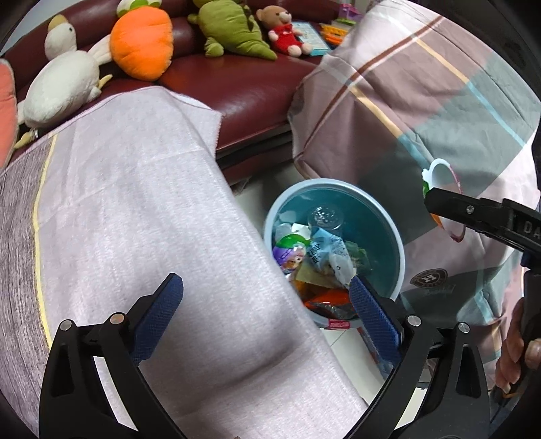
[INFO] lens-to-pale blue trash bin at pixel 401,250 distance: 0.28 meters.
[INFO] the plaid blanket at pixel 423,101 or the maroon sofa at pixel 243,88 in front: The plaid blanket.
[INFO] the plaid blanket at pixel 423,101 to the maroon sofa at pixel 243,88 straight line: 0.44 meters.
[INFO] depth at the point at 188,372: 0.12 meters.
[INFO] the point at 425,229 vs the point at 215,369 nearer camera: The point at 215,369.
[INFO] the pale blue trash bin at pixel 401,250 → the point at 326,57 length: 0.41 meters.
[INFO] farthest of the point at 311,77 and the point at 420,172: The point at 311,77.
